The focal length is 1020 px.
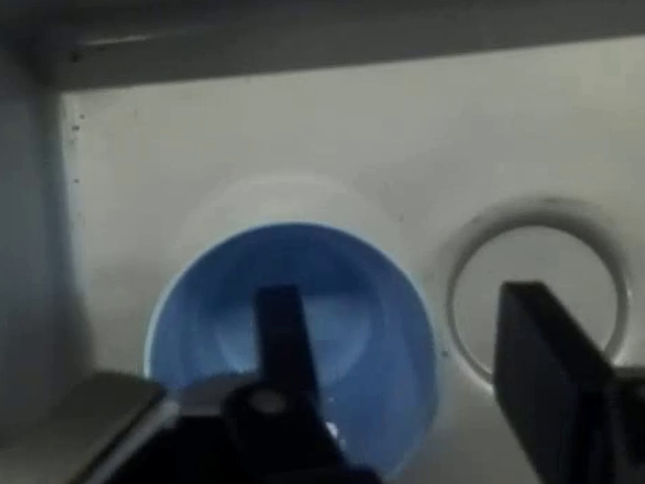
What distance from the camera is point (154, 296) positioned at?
0.704ft

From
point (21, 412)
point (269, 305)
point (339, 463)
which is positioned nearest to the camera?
point (339, 463)

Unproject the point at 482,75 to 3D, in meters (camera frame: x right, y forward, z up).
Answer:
(0.033, 0.216, 0.035)

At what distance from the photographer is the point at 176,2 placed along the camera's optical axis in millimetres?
205

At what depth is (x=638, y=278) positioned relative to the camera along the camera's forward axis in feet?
0.722

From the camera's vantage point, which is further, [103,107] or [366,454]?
[103,107]

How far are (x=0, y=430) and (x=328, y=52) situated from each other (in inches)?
3.95

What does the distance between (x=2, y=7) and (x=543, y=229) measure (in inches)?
4.68

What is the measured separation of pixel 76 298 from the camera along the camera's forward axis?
21.2 cm

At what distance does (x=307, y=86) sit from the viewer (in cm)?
21.4

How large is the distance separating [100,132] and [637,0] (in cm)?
11.5

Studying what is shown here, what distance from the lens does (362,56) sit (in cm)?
21.4

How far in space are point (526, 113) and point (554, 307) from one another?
0.068 metres

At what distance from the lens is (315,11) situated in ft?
0.696

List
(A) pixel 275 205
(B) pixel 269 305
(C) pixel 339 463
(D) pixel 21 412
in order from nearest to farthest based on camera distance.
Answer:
(C) pixel 339 463, (B) pixel 269 305, (D) pixel 21 412, (A) pixel 275 205

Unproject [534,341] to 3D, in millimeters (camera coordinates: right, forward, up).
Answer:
(31, 155, -15)

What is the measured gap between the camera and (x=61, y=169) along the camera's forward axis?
21.1 centimetres

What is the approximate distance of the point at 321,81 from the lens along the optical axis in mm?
214

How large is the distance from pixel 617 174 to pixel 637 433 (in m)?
0.107

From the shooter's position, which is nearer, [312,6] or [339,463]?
[339,463]

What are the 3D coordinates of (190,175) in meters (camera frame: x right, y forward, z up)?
(-0.028, 0.214, 0.014)

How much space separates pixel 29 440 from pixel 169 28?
11.7cm

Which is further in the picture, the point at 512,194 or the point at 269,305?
the point at 512,194
